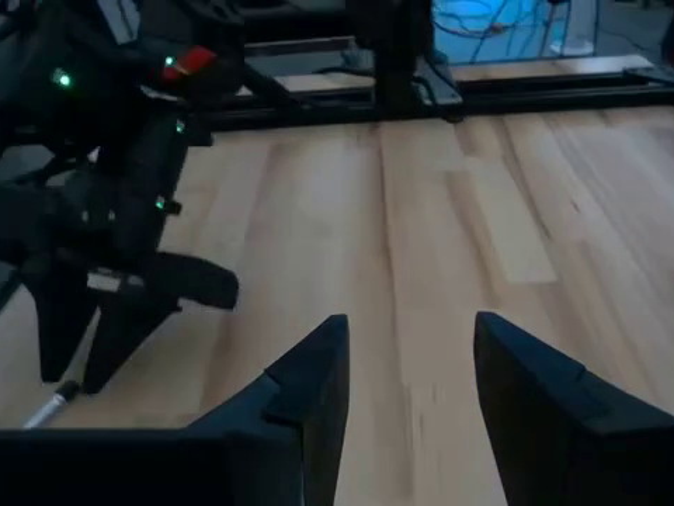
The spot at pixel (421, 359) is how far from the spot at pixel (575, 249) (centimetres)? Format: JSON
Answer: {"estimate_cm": 18.1}
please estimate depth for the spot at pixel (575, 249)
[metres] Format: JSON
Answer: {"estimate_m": 0.389}
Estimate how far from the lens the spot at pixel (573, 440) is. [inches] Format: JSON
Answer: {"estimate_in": 2.3}
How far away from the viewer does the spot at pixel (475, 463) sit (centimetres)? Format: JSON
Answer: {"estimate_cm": 26.3}
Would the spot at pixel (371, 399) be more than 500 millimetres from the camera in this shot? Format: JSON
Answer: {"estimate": false}
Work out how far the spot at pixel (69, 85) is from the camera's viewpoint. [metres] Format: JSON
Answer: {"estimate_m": 0.271}
